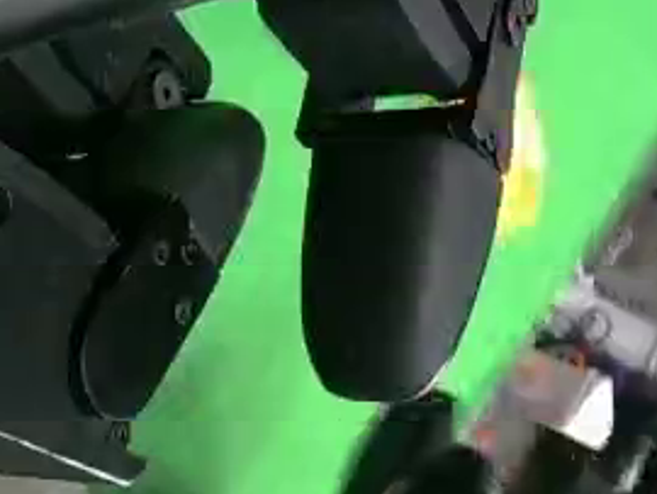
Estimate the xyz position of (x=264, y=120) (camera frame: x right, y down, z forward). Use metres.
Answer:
(-0.028, -0.056, 0.419)

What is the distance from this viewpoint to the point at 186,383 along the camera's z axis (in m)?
0.448

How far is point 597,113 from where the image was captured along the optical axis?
781 millimetres

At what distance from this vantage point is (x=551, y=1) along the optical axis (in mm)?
619

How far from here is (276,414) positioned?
21.04 inches

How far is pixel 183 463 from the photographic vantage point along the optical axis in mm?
475

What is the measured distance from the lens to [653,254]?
2.449m

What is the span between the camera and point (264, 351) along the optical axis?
0.498m

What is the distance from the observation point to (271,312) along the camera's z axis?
0.488 m

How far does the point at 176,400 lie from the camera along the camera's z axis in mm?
449
